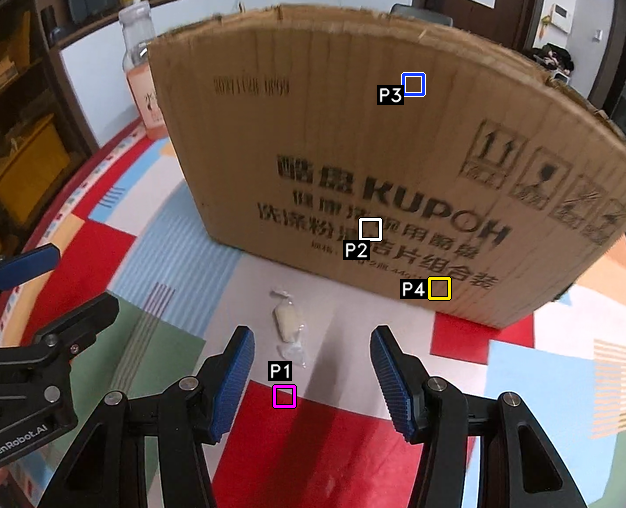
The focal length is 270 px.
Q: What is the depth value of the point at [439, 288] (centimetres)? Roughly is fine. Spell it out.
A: Fourteen centimetres.
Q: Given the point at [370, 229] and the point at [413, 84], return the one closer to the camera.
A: The point at [413, 84].
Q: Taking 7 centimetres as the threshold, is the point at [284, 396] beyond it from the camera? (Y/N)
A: Y.
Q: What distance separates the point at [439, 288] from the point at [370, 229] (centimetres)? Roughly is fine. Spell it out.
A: Six centimetres.
